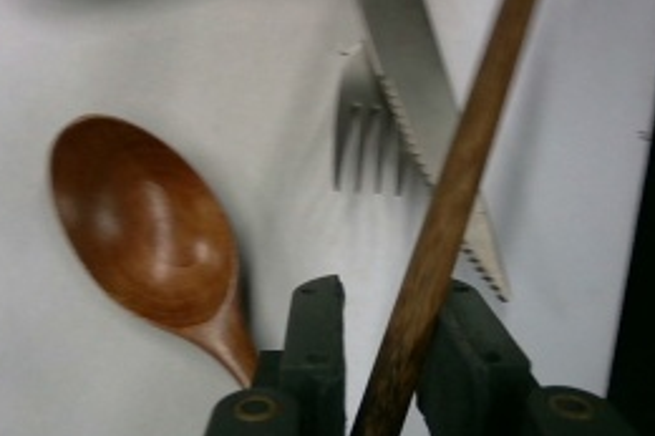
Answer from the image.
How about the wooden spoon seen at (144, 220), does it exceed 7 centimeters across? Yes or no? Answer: No.
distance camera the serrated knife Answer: 15.7 centimeters.
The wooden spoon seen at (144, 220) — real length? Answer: 7.2 centimeters.
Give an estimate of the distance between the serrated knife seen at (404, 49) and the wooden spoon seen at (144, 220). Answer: 8.8 centimeters.
